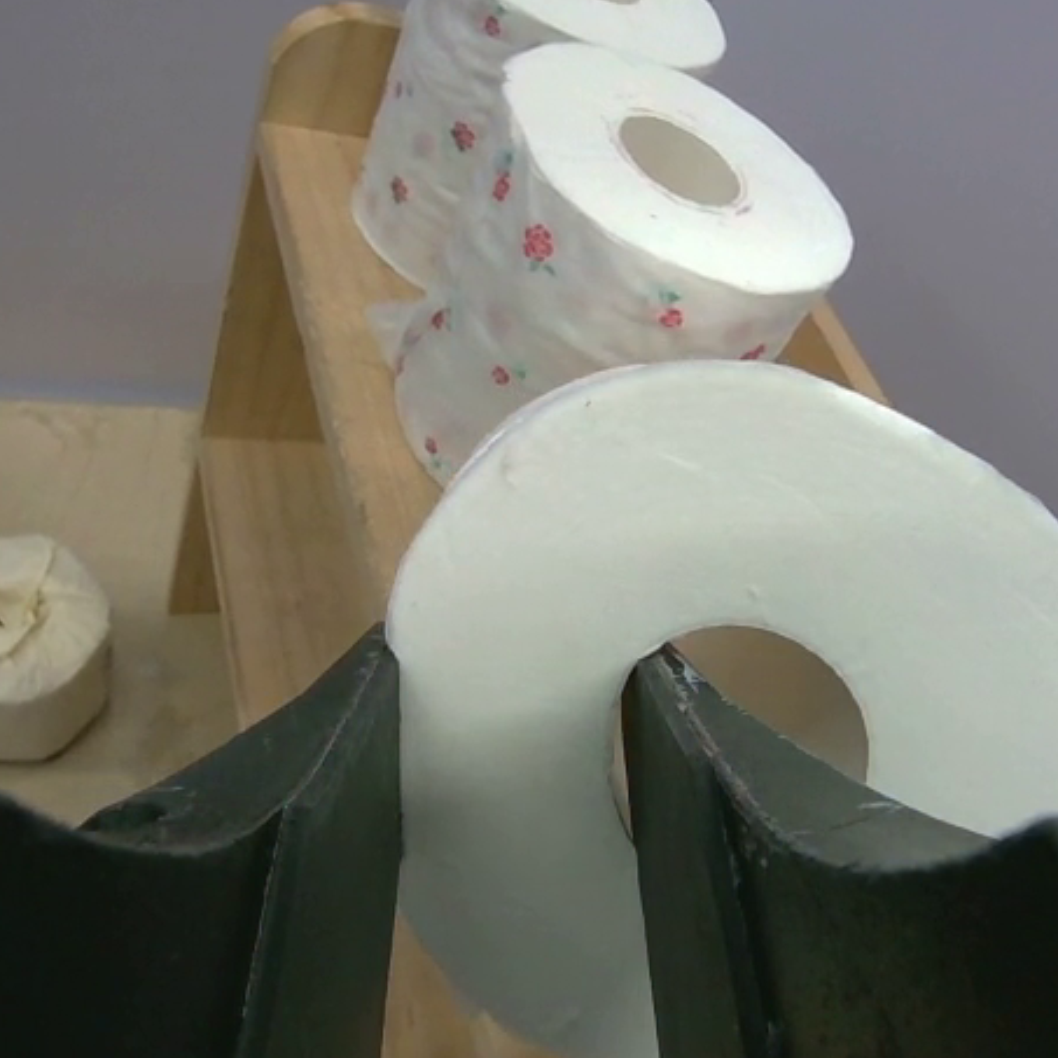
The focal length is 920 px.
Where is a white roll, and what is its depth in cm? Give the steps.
Position in the image: (5, 620)
Endpoints: (5, 538), (5, 760)
Span in pixels = 760 - 538 = 222 px
Real span ≈ 14.2 cm
Distance = focal length · real span / span in pixels = 920 · 14.2 / 222 = 58.8 cm
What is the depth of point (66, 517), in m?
0.717
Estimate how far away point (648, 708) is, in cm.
11.0
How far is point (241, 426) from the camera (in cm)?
54.5
